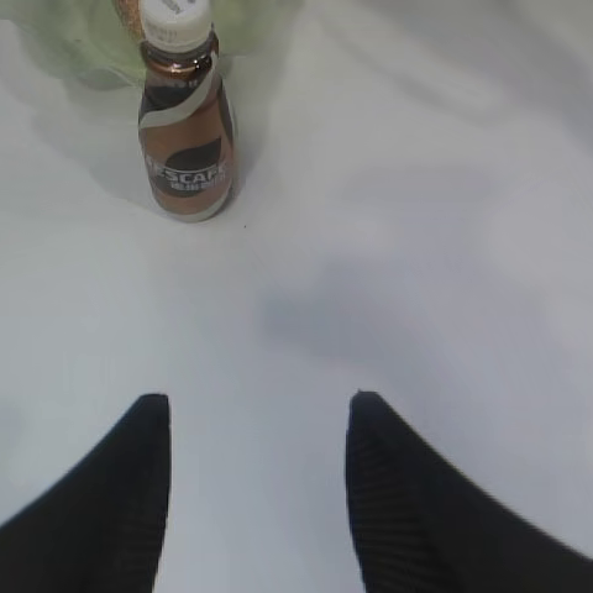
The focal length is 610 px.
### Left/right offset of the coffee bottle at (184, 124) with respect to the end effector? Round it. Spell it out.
Left: four centimetres

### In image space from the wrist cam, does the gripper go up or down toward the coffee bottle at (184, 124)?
Up

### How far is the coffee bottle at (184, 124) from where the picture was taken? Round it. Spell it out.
Thirty-two centimetres

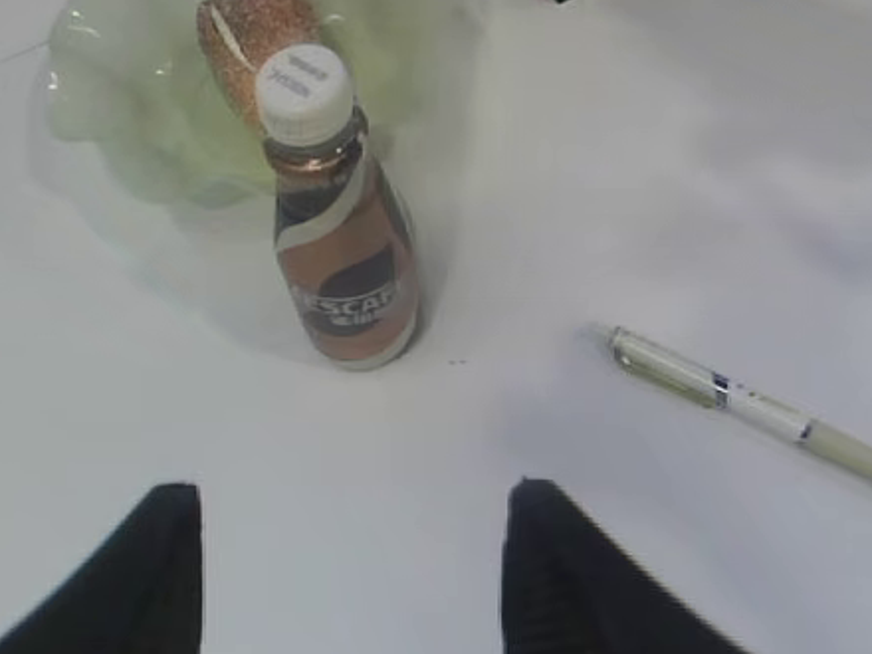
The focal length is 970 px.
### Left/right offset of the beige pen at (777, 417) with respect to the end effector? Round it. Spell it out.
Right: seventeen centimetres

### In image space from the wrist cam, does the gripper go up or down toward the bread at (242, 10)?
Up

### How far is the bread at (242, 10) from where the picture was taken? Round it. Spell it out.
Forty-nine centimetres

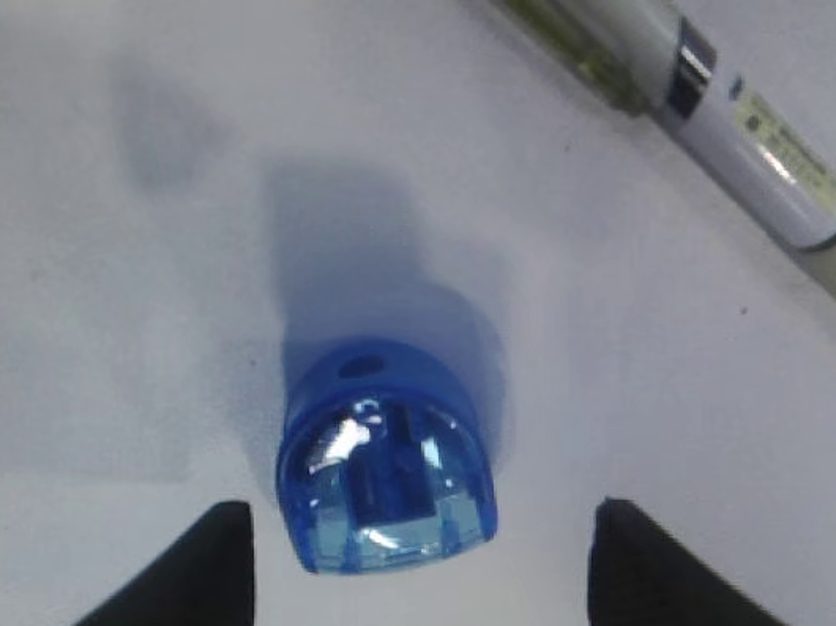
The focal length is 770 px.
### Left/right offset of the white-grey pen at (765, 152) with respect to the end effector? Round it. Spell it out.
Right: five centimetres

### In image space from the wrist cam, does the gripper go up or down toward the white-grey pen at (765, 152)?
Up

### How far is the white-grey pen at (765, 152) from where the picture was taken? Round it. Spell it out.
Twelve centimetres

